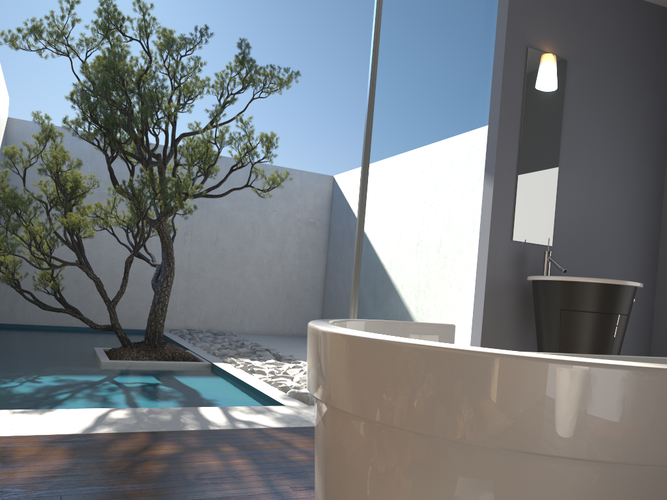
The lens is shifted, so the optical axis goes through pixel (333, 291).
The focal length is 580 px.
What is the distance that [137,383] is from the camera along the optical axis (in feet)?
14.7

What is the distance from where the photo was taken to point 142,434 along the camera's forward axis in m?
2.84

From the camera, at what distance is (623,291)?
10.6ft

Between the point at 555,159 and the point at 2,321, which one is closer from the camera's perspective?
the point at 555,159

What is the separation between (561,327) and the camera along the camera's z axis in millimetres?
3321

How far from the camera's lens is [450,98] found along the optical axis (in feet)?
12.0

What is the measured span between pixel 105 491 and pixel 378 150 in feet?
7.70

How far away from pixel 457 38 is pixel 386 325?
2.81m

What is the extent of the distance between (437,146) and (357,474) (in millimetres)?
2991

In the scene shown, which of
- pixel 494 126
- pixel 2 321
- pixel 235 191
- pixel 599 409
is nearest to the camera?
pixel 599 409

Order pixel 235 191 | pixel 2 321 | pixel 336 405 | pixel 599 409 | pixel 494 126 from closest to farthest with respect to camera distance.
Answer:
pixel 599 409 → pixel 336 405 → pixel 494 126 → pixel 2 321 → pixel 235 191

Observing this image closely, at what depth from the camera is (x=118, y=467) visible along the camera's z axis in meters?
2.33

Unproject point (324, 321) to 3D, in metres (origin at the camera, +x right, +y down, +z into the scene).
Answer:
(-0.02, 0.06, 1.20)

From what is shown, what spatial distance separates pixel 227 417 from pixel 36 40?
11.9ft

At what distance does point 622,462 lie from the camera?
0.78m

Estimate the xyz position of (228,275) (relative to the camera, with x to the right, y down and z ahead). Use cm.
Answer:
(-164, -25, 906)

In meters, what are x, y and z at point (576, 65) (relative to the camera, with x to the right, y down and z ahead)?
(1.67, -1.56, 3.97)

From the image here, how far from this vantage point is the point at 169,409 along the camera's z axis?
3.46m

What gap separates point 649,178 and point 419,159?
6.57 feet

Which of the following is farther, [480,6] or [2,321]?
[2,321]

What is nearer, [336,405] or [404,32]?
[336,405]

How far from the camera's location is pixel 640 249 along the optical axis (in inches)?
170

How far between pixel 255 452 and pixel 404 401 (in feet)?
6.48
